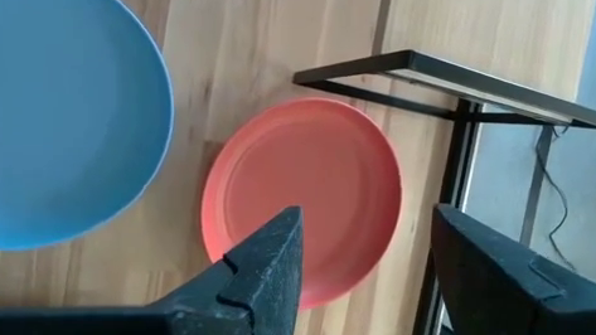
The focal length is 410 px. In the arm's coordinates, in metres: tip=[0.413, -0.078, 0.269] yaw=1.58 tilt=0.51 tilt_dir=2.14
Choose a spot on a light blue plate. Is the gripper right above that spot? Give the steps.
Light blue plate: at (49, 110)
Going straight down, the gripper lands at: (209, 147)
Gap right in the picture ~ -0.116 m
Gap up in the picture ~ 0.032 m
Picture right, in the arm's axes = (cos(yaw), sin(yaw)) = (cos(1.58), sin(1.58)) = (-0.009, 1.000)
Picture up, in the arm's axes = (-sin(yaw), cos(yaw)) = (-1.000, -0.009)
Move = gap right * picture right + gap up * picture up = -0.116 * (-0.009, 1.000) + 0.032 * (-1.000, -0.009) = (-0.031, -0.116) m
Goal = tip + move = (0.413, -0.078) + (-0.031, -0.116) = (0.382, -0.194) m
Length of the move = sqrt((-0.031)**2 + (-0.116)**2) = 0.120 m
Lined up (within 0.02 m)? 0.120 >= 0.02, so no
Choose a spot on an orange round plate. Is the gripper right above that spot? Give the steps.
Orange round plate: at (306, 159)
Going straight down, the gripper lands at: (209, 147)
Gap right in the picture ~ 0.091 m
Gap up in the picture ~ -0.015 m
Picture right, in the arm's axes = (cos(yaw), sin(yaw)) = (cos(1.58), sin(1.58)) = (-0.009, 1.000)
Picture up, in the arm's axes = (-sin(yaw), cos(yaw)) = (-1.000, -0.009)
Move = gap right * picture right + gap up * picture up = 0.091 * (-0.009, 1.000) + (-0.015) * (-1.000, -0.009) = (0.014, 0.091) m
Goal = tip + move = (0.413, -0.078) + (0.014, 0.091) = (0.427, 0.013) m
Length of the move = sqrt(0.014**2 + 0.091**2) = 0.092 m
Lined up (within 0.02 m)? 0.092 >= 0.02, so no
